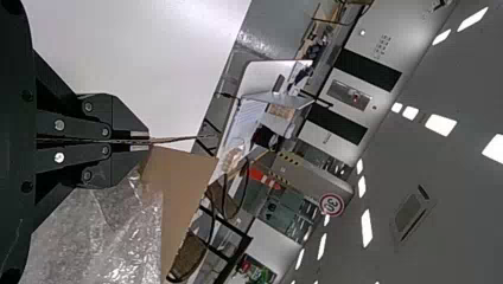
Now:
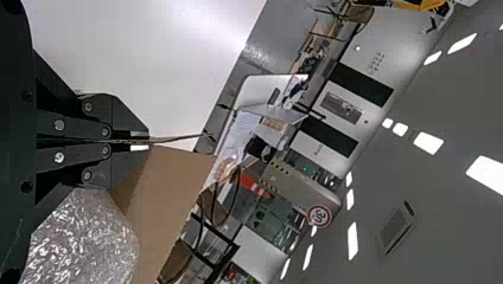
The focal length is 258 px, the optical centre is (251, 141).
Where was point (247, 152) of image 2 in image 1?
[254, 142]
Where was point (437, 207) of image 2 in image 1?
[452, 190]
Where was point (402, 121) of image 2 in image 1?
[412, 104]
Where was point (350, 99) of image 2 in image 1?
[357, 86]
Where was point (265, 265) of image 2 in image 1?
[279, 256]
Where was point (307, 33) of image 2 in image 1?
[310, 19]
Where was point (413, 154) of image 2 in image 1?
[425, 138]
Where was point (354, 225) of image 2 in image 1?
[367, 212]
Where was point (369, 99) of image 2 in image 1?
[377, 85]
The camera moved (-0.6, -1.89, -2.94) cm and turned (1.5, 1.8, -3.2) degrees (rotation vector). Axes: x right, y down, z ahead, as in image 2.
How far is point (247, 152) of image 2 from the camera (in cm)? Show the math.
Match in image 1: (254, 142)
Lens distortion: small
Corrected for the turn = (254, 142) rotated by (-1.5, -1.8, 3.2) degrees = (246, 149)
Shift in y = 149 - 152 = -3 px, too small to triangulate
Estimated depth ~ 159.7 cm
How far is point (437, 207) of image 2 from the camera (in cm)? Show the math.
Match in image 1: (452, 190)
Lens distortion: small
Corrected for the turn = (452, 190) rotated by (-1.5, -1.8, 3.2) degrees = (437, 207)
Shift in x = 437 - 437 = 0 px, too small to triangulate
Estimated depth ~ 321.4 cm
